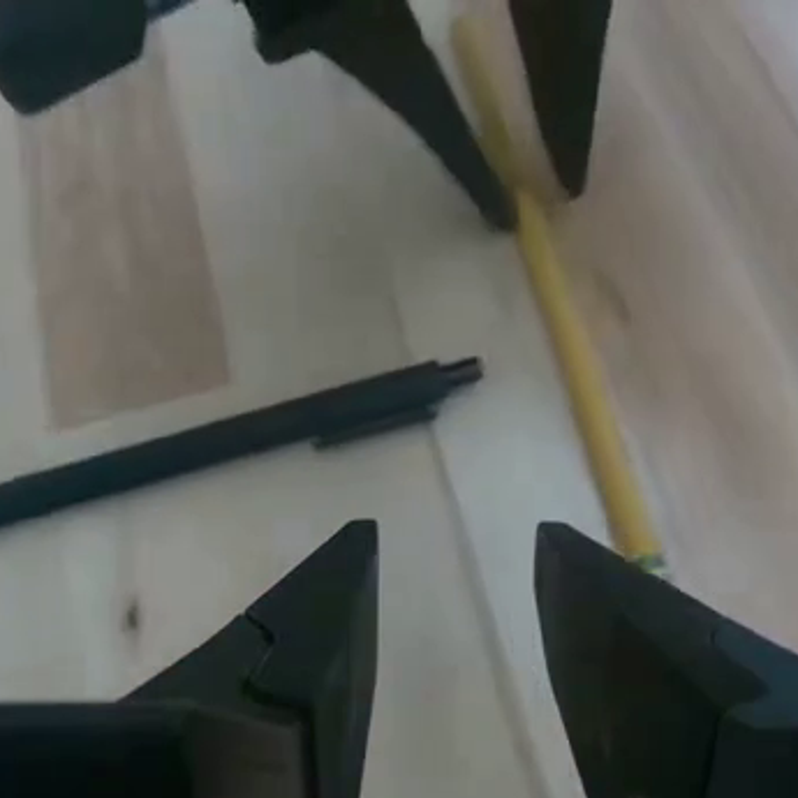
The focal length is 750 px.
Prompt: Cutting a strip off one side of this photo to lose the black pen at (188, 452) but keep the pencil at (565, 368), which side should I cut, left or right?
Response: left

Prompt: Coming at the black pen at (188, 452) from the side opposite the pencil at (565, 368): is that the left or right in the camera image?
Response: left

